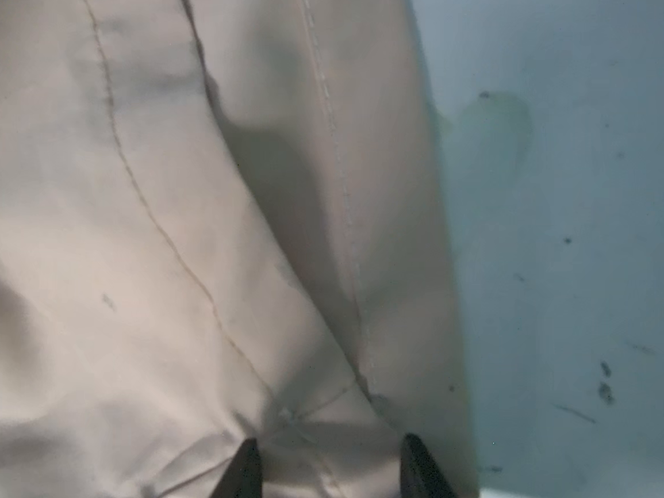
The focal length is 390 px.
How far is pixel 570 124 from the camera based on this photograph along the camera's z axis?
3.28 inches

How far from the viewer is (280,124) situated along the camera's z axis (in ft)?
0.286

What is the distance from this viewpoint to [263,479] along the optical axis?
0.323ft

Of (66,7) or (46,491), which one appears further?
(46,491)

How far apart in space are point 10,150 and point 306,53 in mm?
69

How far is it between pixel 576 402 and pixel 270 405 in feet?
0.235

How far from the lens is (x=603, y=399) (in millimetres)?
89

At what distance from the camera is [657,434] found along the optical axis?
8.8 centimetres

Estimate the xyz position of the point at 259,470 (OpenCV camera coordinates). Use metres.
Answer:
(-0.017, 0.048, 0.091)

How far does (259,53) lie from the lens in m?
0.083

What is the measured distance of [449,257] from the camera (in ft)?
0.300

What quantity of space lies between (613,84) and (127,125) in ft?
0.340

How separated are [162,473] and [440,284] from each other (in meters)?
0.085

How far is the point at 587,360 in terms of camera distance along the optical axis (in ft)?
0.291

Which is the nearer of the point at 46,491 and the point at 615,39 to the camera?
the point at 615,39

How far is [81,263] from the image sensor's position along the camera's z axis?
8.8 centimetres

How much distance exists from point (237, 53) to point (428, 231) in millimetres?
57

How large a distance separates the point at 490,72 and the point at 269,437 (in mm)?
97

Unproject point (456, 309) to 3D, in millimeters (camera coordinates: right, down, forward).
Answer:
(29, 13, 93)

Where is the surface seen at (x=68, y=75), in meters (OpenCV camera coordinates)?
(-0.057, -0.035, 0.082)
